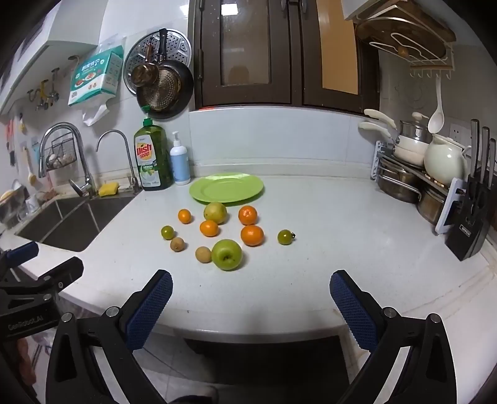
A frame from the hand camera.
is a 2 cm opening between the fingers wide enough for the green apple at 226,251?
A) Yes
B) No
B
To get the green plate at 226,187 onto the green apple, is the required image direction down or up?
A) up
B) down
B
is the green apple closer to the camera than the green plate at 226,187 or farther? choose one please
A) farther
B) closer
B
